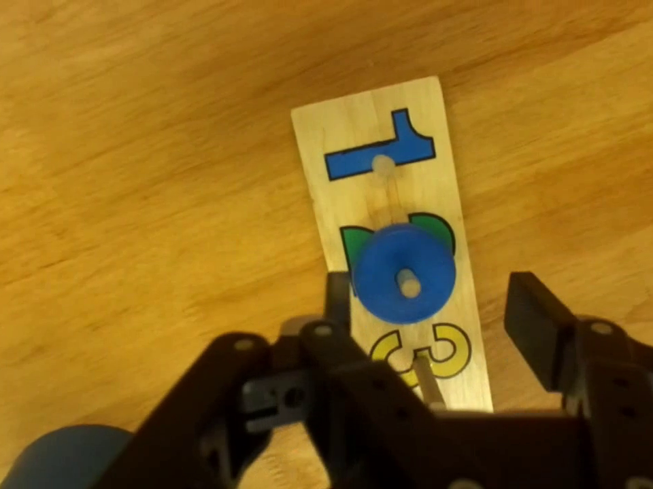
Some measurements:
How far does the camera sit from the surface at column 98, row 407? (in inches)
Approx. 8.4 in.
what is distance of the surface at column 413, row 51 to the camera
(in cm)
Approx. 17.8 cm.
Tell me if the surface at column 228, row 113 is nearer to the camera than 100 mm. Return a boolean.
False
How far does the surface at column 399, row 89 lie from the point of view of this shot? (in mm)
Approx. 178 mm.
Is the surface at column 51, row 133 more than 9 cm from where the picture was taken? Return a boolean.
True
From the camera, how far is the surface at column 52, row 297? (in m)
Approx. 0.201 m.
